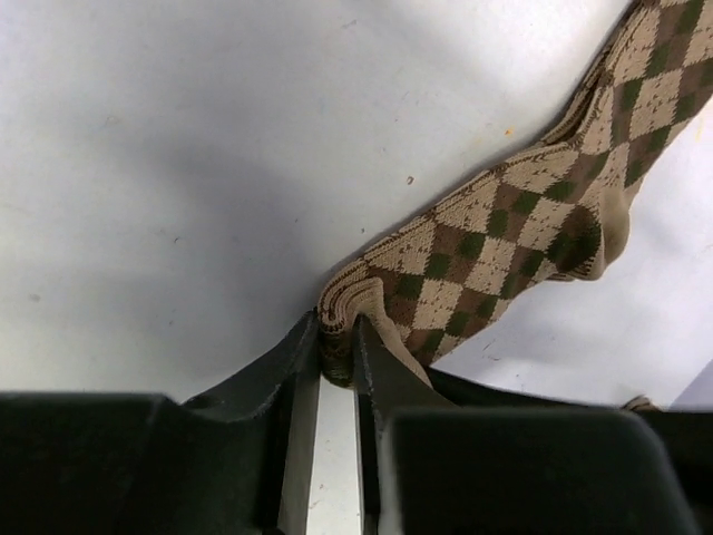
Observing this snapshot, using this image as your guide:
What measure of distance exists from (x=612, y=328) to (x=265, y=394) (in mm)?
308

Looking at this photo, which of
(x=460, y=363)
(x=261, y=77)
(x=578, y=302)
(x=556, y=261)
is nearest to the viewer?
(x=261, y=77)

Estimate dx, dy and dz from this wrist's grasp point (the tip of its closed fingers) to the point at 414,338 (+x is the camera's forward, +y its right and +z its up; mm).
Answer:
(32, 31, -10)

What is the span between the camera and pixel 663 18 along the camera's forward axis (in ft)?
0.523

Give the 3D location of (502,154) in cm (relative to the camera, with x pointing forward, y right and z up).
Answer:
(16.2, 5.5, 4.3)

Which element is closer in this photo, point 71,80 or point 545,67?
point 71,80

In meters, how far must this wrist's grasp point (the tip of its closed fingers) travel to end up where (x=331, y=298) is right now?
0.008

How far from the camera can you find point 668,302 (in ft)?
1.129

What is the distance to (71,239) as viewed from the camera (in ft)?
0.342

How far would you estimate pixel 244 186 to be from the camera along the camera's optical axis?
119mm

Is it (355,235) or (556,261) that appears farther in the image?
(556,261)

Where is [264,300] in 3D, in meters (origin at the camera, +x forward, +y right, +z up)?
(0.143, -0.030, -0.010)

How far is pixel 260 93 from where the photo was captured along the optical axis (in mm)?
108

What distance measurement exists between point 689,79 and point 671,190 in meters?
0.084

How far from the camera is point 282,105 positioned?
11.2 cm

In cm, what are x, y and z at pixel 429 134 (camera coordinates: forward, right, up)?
(14.1, 2.4, 4.4)

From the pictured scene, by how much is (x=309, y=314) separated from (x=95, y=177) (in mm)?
69

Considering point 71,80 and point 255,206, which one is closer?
point 71,80

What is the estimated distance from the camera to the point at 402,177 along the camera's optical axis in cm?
14.5

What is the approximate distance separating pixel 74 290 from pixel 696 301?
461 mm

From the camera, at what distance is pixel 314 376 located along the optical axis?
0.396 ft

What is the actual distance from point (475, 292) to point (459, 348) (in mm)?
47

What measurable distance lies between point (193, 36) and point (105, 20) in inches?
0.67

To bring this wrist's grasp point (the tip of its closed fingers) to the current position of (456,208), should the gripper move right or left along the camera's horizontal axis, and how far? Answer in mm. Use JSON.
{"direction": "right", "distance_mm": 42}

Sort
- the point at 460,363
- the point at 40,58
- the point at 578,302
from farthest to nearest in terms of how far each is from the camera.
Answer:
the point at 578,302
the point at 460,363
the point at 40,58

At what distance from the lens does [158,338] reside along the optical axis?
13.1 centimetres

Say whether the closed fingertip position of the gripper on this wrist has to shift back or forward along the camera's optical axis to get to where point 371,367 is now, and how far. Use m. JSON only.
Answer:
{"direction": "back", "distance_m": 0.054}
